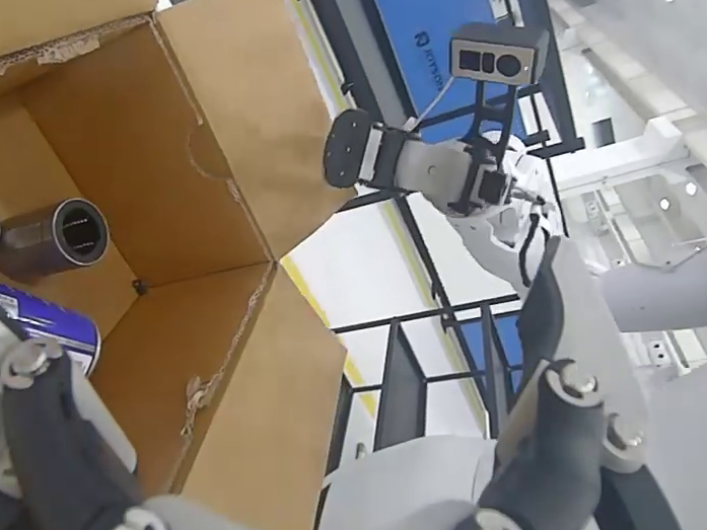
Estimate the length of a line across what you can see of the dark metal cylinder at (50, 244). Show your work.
True size ≈ 4.6 cm
Opposite edges: (39, 209), (59, 271)
Size in pixels = √((59 - 39)² + (271 - 209)²) = 65 px
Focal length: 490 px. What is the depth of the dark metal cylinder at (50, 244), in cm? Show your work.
Distance from the camera = focal length · true size / size in pixels = 490 · 4.6 / 65 = 34.7 cm
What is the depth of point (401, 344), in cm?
181.3
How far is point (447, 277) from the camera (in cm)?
376.6
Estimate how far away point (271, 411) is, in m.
0.359
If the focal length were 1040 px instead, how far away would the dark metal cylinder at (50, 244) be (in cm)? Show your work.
Distance from the camera = focal length · true size / size in pixels = 1040 · 4.6 / 65 = 73.6 cm
